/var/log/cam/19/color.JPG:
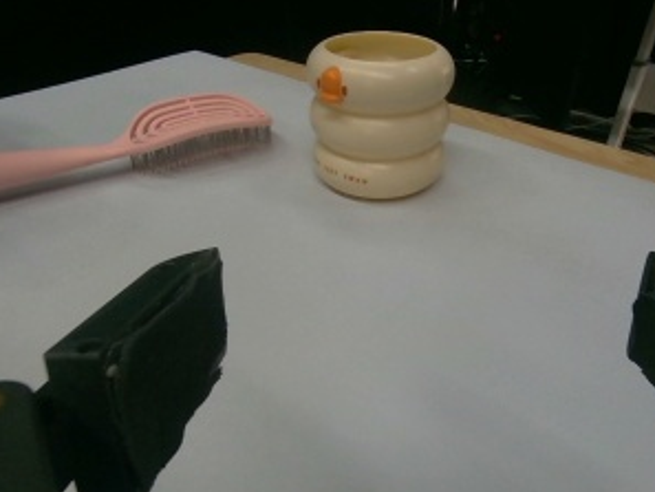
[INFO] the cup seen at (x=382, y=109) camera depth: 30.3 centimeters.
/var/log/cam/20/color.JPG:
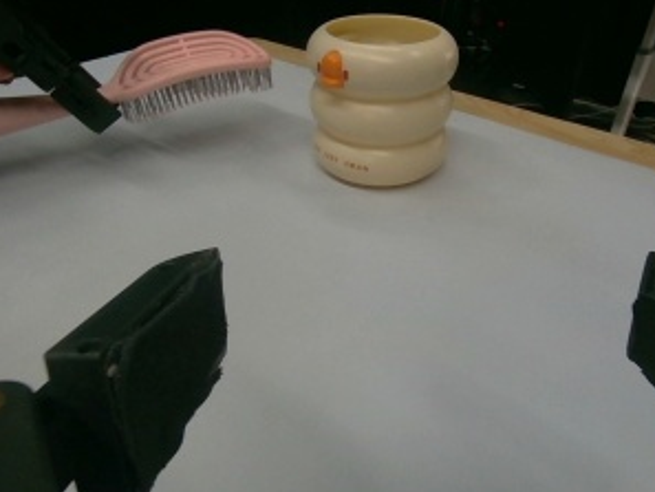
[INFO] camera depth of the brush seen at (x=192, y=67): 35.8 centimeters.
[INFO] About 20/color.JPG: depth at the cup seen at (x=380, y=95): 29.7 centimeters.
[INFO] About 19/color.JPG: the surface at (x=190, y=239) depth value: 32.2 centimeters.
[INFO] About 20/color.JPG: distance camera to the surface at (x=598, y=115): 173.9 centimeters.
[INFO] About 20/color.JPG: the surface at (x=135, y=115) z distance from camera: 37.0 centimeters.
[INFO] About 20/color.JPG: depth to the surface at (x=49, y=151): 40.9 centimeters.
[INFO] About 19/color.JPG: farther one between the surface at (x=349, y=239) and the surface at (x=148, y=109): The surface at (x=148, y=109).
